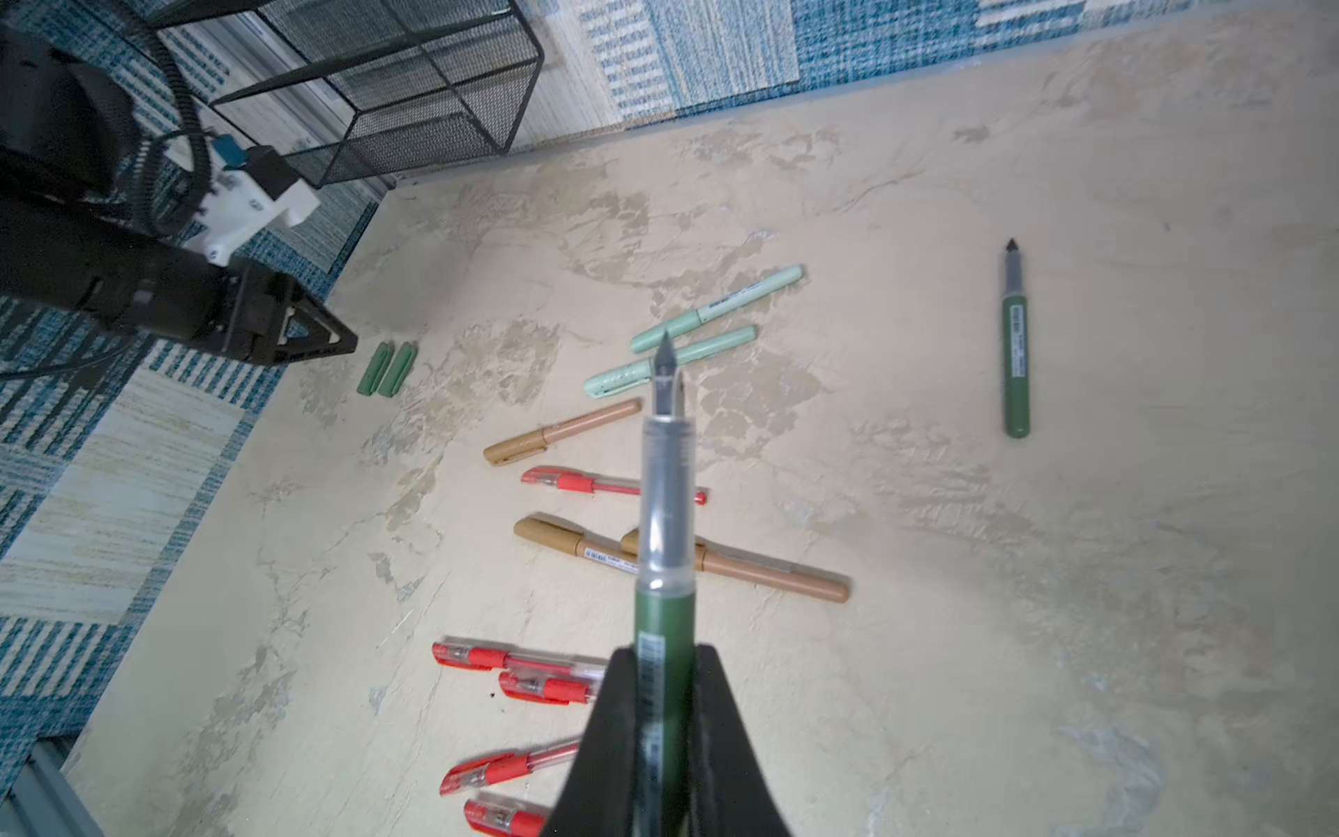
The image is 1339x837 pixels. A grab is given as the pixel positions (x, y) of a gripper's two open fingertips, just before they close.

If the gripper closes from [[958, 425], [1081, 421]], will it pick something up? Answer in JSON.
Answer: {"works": false, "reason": "off_balance"}

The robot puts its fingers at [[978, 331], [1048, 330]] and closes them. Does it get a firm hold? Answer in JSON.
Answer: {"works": true}

